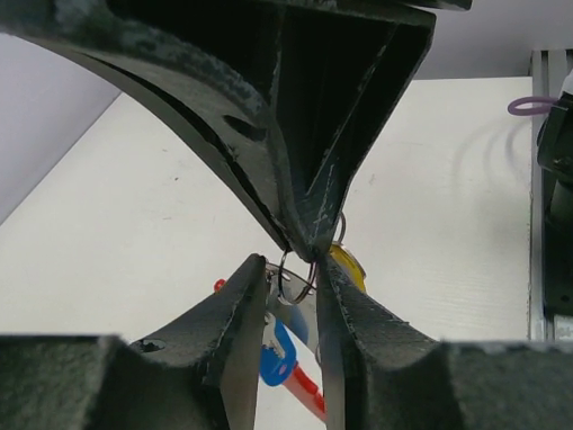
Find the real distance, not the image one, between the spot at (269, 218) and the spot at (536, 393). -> 9.8 centimeters
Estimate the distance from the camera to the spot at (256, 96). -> 7.0 centimeters
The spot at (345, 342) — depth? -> 7.8 centimeters
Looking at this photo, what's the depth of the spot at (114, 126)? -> 76.5 centimeters
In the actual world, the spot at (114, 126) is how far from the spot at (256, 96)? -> 76.6 centimeters
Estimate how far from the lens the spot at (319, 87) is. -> 10.8 centimeters
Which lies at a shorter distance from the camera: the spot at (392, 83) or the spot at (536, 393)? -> the spot at (536, 393)
